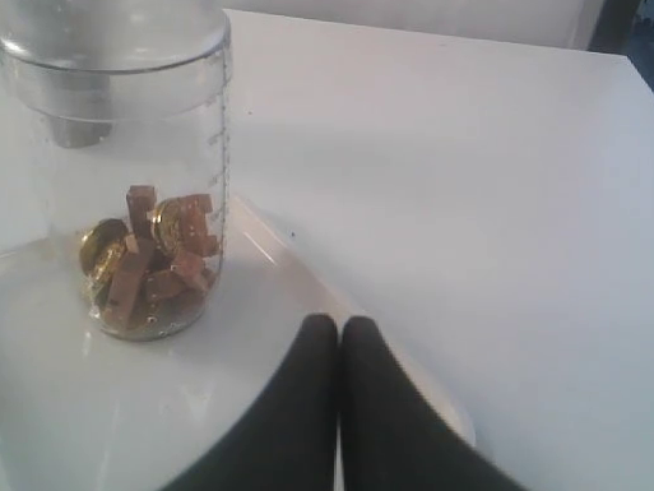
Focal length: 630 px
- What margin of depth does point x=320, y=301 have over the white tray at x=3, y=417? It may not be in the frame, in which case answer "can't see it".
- Seen from the camera, point x=320, y=301 lies further off than the white tray at x=3, y=417 by about 6.8 centimeters.
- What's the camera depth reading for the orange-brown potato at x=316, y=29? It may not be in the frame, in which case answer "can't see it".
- can't see it
